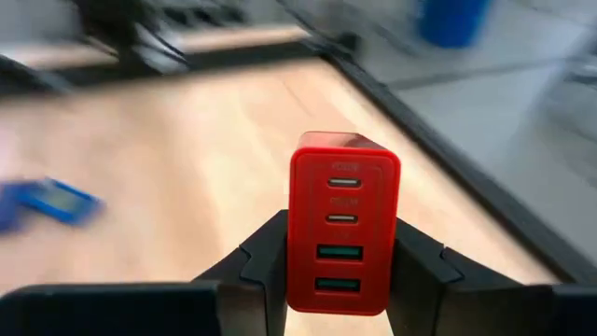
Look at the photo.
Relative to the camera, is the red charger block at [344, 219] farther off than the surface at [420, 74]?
nope

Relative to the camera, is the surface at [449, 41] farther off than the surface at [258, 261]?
yep

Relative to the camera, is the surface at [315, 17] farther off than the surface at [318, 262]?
yep

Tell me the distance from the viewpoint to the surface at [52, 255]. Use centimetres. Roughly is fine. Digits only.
29

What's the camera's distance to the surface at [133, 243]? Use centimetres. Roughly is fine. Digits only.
30

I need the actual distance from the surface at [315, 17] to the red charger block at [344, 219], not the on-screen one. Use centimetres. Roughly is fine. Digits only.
344

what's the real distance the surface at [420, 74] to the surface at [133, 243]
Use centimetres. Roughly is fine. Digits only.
257

